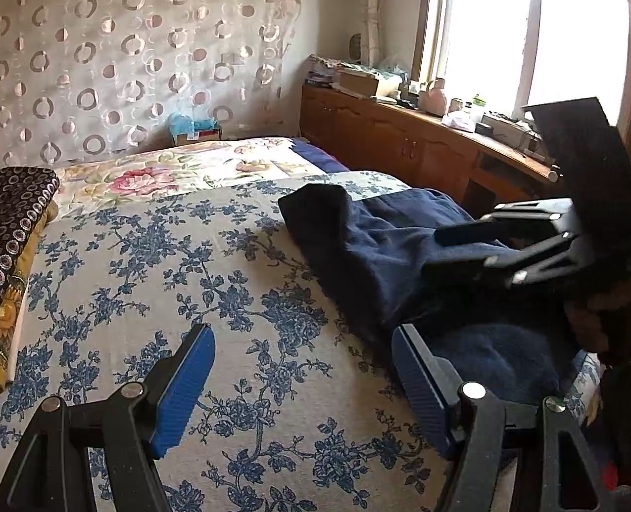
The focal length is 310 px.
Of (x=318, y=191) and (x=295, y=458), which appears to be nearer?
(x=295, y=458)

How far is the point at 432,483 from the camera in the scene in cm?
13.1

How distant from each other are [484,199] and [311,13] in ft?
5.568

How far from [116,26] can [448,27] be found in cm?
201.4

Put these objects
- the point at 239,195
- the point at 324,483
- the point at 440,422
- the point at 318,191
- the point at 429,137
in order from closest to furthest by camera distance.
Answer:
the point at 440,422
the point at 324,483
the point at 318,191
the point at 239,195
the point at 429,137

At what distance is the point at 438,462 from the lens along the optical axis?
0.466 ft

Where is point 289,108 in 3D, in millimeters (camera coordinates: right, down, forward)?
(-181, -1060, 2023)

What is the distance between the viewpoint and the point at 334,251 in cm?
27.5

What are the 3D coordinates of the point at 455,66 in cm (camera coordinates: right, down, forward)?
(88.7, -117.5, 149.5)

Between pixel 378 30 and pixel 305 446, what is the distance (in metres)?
2.304

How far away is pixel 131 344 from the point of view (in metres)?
0.180

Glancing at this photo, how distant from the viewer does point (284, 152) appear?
1287mm

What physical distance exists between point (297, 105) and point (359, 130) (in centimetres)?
63.2

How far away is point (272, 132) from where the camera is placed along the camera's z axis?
2.055 meters

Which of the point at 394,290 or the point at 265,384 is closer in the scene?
the point at 265,384

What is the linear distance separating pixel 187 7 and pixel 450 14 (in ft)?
5.317

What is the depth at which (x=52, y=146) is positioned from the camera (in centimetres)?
125.0

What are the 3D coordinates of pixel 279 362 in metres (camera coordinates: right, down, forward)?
(-0.023, 0.070, 0.193)

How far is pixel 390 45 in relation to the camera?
1689mm

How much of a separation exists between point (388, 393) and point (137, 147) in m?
1.990

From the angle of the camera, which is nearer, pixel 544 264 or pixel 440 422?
pixel 440 422

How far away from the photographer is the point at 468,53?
4.536ft

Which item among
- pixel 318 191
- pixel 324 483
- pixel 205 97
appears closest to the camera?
pixel 324 483
